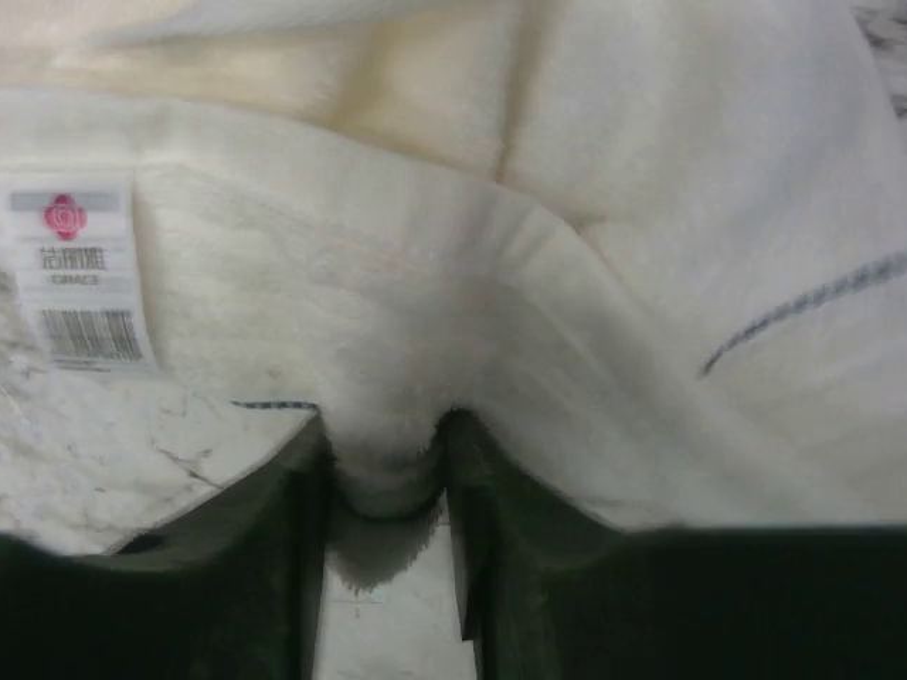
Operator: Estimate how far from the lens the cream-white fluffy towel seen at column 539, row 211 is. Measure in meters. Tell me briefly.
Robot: That's 0.125 m.
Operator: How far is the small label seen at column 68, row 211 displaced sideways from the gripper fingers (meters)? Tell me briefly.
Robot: For the small label: 0.069 m to the left.
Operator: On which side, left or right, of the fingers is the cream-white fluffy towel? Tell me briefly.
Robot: I'd say right.
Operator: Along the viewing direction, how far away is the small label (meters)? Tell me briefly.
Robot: About 0.131 m from the camera.
